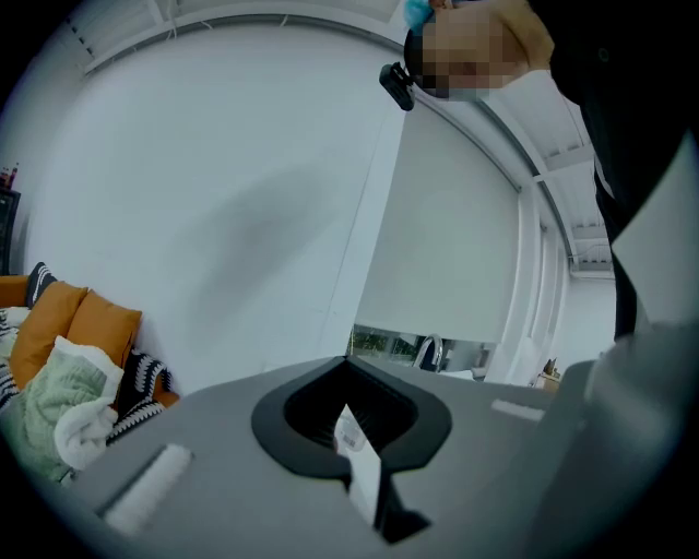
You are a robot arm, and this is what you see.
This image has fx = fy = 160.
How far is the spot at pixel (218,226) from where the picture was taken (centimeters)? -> About 41.5 centimeters
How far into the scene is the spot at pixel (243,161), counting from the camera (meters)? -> About 0.421 meters
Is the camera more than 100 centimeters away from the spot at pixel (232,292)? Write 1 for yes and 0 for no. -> 0
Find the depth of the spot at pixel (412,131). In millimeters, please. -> About 776 millimeters
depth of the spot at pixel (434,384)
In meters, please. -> About 0.068 meters
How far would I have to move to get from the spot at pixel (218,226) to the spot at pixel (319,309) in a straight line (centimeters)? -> About 40.2 centimeters
